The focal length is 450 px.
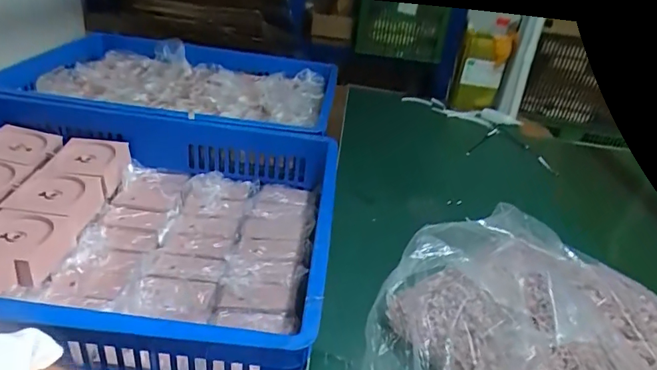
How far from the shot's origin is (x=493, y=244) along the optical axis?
1.648 feet

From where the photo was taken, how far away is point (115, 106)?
81.8 centimetres

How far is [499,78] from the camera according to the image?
1.127 metres

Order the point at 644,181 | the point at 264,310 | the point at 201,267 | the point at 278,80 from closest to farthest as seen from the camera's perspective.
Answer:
the point at 264,310, the point at 201,267, the point at 278,80, the point at 644,181

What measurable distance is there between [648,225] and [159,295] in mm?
1277

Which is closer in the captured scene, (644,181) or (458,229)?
(458,229)

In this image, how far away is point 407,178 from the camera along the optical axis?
1300mm

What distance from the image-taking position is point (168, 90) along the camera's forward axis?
113.4cm

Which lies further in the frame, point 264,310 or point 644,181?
point 644,181

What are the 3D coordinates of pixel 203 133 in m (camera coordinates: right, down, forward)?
(-0.224, -0.092, 0.810)

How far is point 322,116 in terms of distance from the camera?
93.1cm

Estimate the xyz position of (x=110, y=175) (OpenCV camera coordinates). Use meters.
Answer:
(-0.369, -0.016, 0.763)

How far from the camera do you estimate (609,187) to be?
1.285m

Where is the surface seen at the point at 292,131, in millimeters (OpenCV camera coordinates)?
(-64, -96, 811)

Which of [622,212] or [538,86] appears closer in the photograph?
[622,212]

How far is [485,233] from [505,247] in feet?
0.101

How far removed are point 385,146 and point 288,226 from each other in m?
0.568

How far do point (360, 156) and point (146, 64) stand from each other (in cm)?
60.3

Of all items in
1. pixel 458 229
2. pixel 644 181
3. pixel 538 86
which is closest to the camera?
pixel 458 229

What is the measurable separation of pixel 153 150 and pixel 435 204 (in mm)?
522

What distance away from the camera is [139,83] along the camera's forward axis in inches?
43.45

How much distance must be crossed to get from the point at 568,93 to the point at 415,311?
1894 millimetres

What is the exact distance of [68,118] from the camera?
2.731ft
